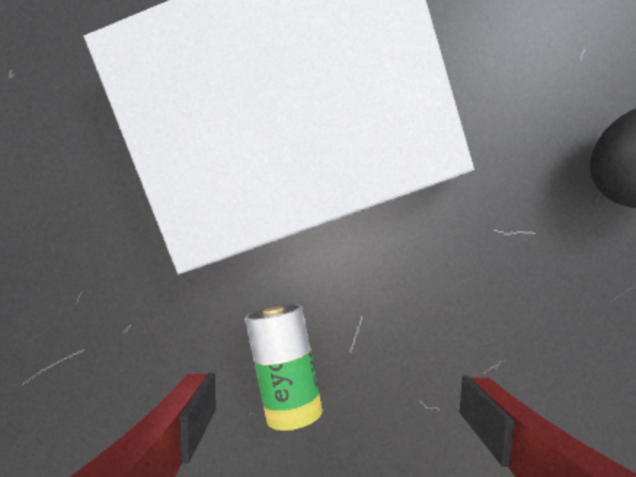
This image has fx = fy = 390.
If the hand keeps moving straight where it points, how far until the fingertips are level with the battery seen at (284, 367)? Write numbers in words. Forty millimetres
Is the box seen at (283, 96) still farther away than 20 millimetres along the line the tool tip is pointing? Reply YES or NO. YES
What planar move lines the claw up with the box seen at (283, 96), no forward motion? Write numbers in words. Left: nineteen millimetres; up: one hundred millimetres
Before grasping the battery seen at (284, 367), does the gripper need to go left? Reply YES or NO. YES
